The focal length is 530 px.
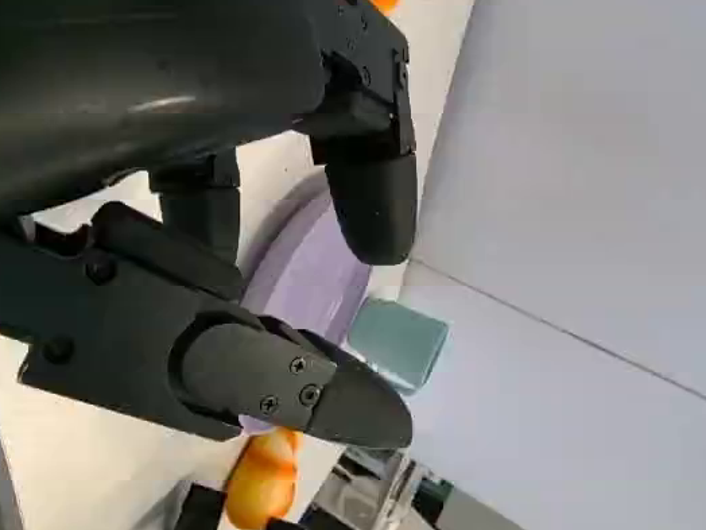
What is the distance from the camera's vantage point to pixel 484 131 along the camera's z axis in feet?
2.10

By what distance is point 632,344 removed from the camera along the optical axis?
644 mm

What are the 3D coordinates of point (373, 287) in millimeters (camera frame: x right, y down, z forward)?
(26, 28, 671)

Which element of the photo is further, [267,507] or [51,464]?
[267,507]

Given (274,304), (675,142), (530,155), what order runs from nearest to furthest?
(274,304), (675,142), (530,155)

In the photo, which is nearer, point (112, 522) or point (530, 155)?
point (112, 522)

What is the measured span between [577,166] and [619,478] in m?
0.43

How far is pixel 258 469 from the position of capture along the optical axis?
1.466ft

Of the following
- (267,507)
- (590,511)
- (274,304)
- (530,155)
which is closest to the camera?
(274,304)

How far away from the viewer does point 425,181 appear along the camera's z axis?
709mm

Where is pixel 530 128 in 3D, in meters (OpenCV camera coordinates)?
(0.202, -0.156, 0.608)

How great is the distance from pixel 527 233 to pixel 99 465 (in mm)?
543

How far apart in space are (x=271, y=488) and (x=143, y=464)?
16.2cm

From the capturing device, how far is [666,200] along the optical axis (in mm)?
560

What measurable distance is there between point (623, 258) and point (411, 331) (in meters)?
0.25

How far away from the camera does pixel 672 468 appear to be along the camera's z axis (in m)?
0.68

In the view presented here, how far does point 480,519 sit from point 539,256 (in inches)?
57.45

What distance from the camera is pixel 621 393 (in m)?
0.68

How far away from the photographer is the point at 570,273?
0.65m

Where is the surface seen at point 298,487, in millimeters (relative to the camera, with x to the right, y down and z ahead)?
(-75, 305, 732)

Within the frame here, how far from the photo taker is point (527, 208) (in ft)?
2.13

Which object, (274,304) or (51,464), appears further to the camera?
(274,304)

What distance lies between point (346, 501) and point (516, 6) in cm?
419.8
